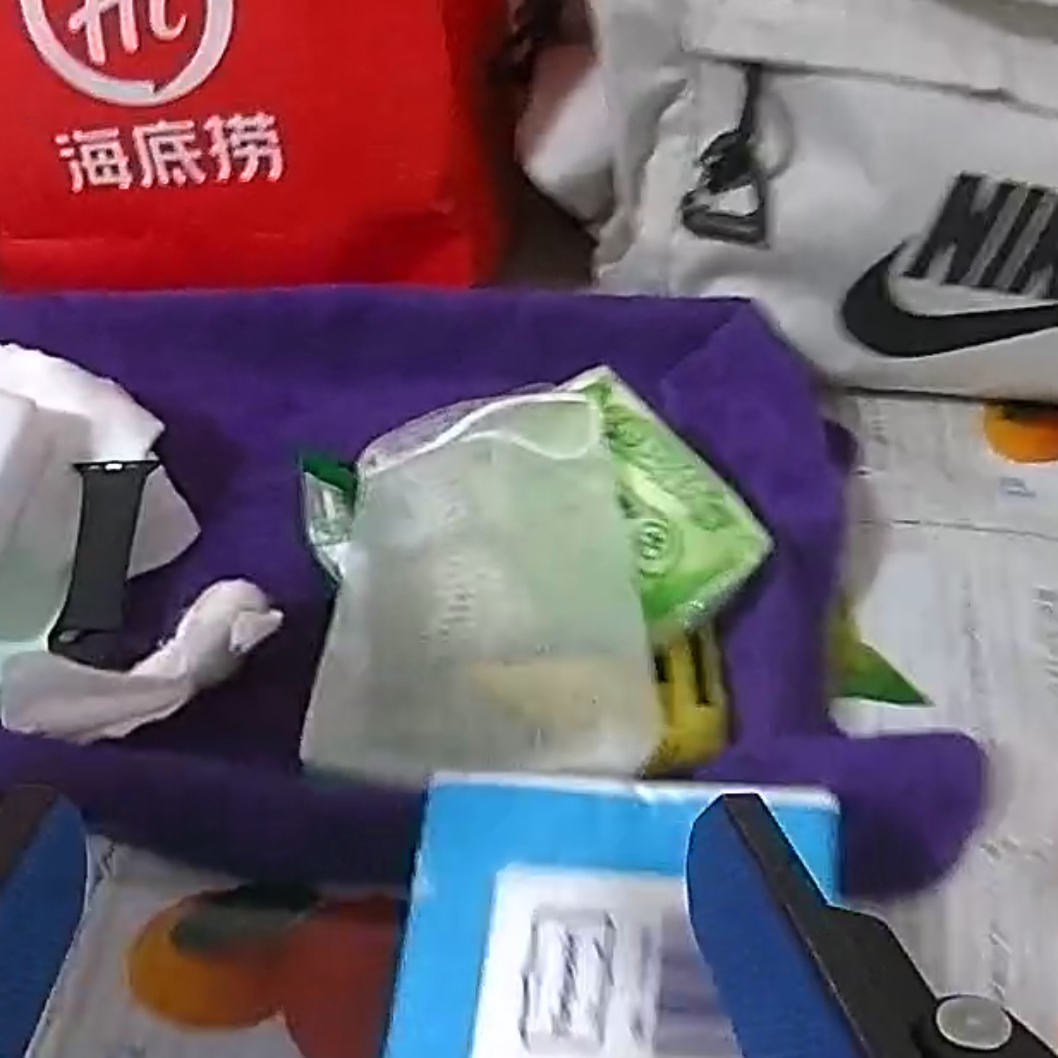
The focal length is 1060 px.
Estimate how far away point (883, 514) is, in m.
0.333
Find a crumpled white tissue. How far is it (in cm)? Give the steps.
Position in the image: (145, 681)
Opposite edges: (3, 722), (280, 619)
Size in the image = sqrt((280 - 3)^2 + (722 - 619)^2) = 296 px
True size: about 8.3 cm
Depth = focal length * true size / size in the image = 1060 * 8.3 / 296 = 29.7 cm
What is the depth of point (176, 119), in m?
0.369
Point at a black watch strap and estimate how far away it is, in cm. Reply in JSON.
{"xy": [110, 569], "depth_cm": 33.2}
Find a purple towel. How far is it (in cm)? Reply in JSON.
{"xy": [280, 376], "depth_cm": 40.3}
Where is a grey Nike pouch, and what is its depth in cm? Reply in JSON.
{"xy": [969, 157], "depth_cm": 29.8}
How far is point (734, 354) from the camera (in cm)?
33.8
